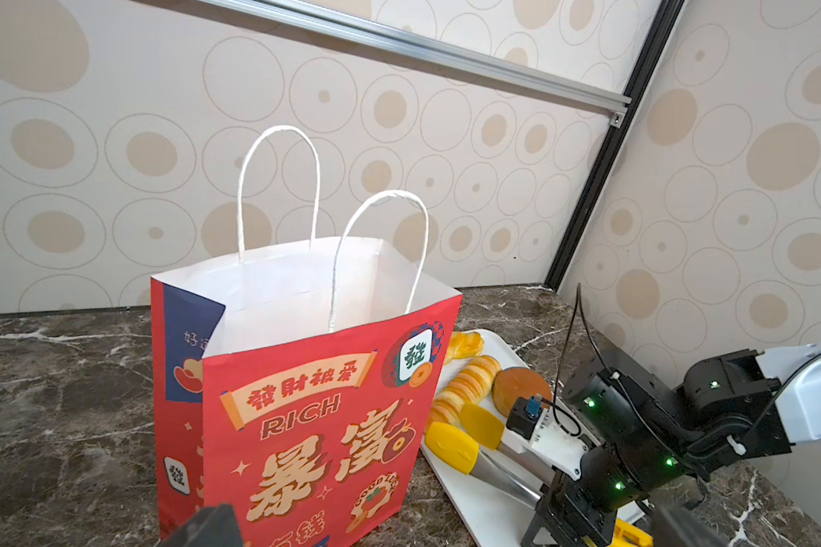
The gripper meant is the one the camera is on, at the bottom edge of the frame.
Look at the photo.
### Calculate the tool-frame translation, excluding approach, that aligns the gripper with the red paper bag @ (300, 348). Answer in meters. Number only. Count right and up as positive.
(-0.089, -0.069)

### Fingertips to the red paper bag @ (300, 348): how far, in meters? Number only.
0.197

